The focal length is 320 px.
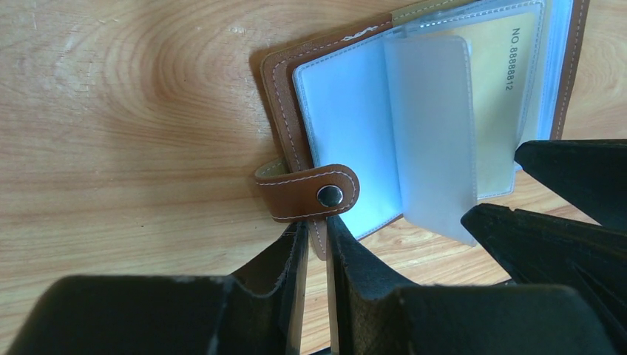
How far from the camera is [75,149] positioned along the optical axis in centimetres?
10.0

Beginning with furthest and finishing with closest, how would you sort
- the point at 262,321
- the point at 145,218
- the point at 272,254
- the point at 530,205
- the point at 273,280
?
the point at 530,205 → the point at 145,218 → the point at 272,254 → the point at 273,280 → the point at 262,321

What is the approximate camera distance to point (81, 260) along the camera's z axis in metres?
0.115

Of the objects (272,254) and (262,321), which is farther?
(272,254)

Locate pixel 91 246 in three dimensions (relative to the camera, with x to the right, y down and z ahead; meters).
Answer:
(-0.082, 0.024, 0.114)

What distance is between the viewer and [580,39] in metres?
0.164

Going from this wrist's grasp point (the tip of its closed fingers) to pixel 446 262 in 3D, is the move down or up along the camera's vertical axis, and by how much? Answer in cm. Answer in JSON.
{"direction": "down", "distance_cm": 4.1}

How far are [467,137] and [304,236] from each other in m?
0.074

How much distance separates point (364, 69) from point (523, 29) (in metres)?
0.069

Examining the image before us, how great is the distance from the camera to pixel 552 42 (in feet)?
0.499

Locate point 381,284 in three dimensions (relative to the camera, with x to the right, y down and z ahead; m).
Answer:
(0.014, 0.023, 0.072)

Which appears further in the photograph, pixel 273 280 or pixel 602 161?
pixel 602 161

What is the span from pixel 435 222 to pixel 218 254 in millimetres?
100

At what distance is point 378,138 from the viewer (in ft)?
0.459

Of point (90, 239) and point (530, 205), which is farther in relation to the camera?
point (530, 205)

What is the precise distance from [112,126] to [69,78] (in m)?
0.017

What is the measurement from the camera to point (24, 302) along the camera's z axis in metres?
0.112

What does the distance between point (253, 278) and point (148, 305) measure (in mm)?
45

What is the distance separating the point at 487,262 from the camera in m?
0.253

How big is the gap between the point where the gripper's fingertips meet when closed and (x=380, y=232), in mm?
49

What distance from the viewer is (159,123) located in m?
0.108

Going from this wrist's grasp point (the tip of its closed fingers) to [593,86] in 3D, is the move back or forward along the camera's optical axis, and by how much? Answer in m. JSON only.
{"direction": "forward", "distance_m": 0.066}

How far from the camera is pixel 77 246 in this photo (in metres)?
0.112

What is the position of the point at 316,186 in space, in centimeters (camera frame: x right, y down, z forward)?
(-0.1, 0.2, 11.7)

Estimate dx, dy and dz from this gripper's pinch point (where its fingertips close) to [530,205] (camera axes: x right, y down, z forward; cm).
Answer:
(16.6, 0.2, 9.7)

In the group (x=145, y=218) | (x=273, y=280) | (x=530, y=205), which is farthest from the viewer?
(x=530, y=205)

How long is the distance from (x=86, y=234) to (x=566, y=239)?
0.160 metres
